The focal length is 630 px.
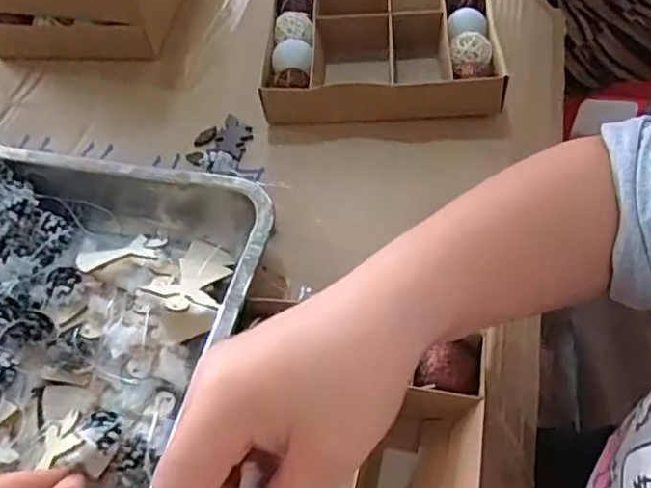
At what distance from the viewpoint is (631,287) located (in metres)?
0.33

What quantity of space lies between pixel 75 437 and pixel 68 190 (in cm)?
20.5

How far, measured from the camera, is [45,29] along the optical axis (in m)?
0.62

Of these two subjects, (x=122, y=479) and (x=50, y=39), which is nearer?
(x=122, y=479)

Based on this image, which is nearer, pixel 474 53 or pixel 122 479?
pixel 122 479

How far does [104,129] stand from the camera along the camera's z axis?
58.8 cm

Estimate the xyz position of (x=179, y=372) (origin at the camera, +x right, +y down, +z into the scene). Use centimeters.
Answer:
(-9.0, 7.9, 40.6)

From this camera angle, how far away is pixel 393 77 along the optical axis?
59.8cm

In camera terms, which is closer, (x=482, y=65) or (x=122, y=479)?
(x=122, y=479)

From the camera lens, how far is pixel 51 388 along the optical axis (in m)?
0.42

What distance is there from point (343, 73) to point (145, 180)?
236 mm

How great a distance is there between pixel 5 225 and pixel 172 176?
0.12 m

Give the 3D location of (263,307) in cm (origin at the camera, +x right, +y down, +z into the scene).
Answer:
(-3.8, 3.9, 40.7)

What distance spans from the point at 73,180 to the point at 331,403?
337 mm

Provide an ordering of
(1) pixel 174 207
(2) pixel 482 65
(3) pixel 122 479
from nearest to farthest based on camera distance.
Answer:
(3) pixel 122 479
(1) pixel 174 207
(2) pixel 482 65

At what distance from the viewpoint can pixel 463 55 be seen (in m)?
0.54

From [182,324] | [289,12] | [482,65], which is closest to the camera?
[182,324]

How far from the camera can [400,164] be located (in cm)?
53.2

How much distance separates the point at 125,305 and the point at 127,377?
2.28 inches

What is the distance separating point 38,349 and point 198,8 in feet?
1.45

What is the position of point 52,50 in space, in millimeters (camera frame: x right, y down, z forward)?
(-266, -190, 634)

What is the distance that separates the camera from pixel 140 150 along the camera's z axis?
0.57 metres

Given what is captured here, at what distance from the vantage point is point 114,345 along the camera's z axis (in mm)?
408
